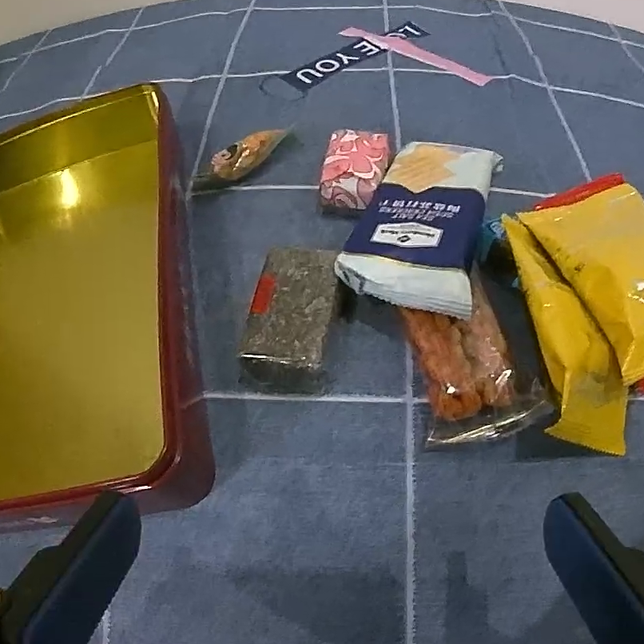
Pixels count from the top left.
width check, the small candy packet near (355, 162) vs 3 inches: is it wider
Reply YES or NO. NO.
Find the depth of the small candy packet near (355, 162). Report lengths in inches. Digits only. 9.6
